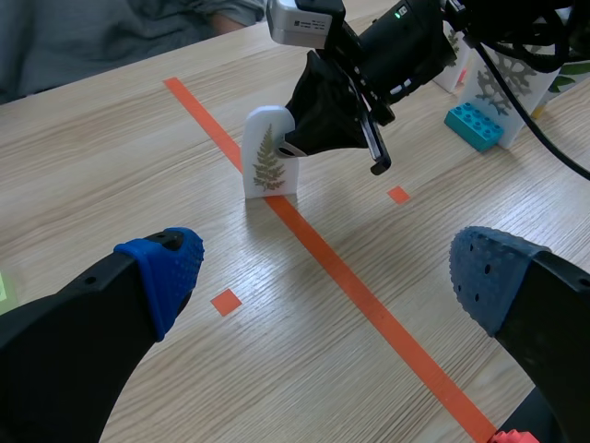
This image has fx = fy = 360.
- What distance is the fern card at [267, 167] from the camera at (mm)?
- 353 mm.
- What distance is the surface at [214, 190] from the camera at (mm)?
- 392 mm.
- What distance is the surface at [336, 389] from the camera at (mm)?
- 285 mm.
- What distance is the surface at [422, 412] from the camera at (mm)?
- 278 mm.
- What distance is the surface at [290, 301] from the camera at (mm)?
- 325 mm.
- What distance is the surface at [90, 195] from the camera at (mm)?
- 381 mm.
